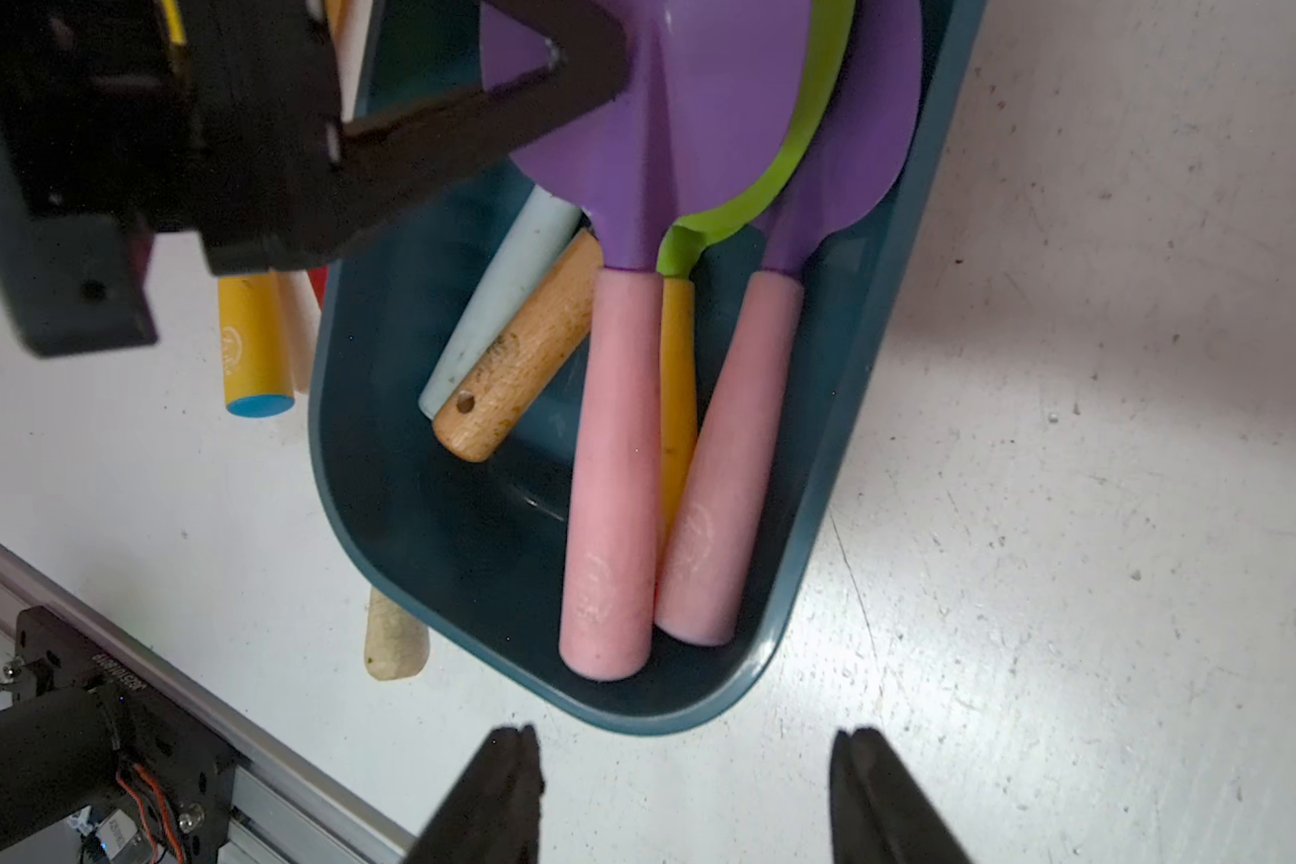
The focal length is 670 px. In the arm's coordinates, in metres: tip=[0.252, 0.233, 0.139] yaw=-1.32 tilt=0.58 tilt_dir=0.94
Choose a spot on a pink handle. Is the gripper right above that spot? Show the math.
Pink handle: at (615, 471)
Where the gripper would land: (858, 547)
Gap right in the image ≈ -0.054 m
Gap up in the image ≈ 0.028 m
Image right, in the arm's axes = (cos(yaw), sin(yaw)) = (cos(-1.32), sin(-1.32)) = (0.248, -0.969)
Image up, in the arm's axes = (-sin(yaw), cos(yaw)) = (0.969, 0.248)
Move = gap right × image right + gap up × image up = -0.054 × (0.248, -0.969) + 0.028 × (0.969, 0.248) = (0.014, 0.059) m
Goal = tip + move = (0.252, 0.233) + (0.014, 0.059) = (0.266, 0.292) m
Length of the move = √(0.014² + 0.059²) = 0.061 m
Lined up (within 0.02 m)? 0.061 ≥ 0.02, so no
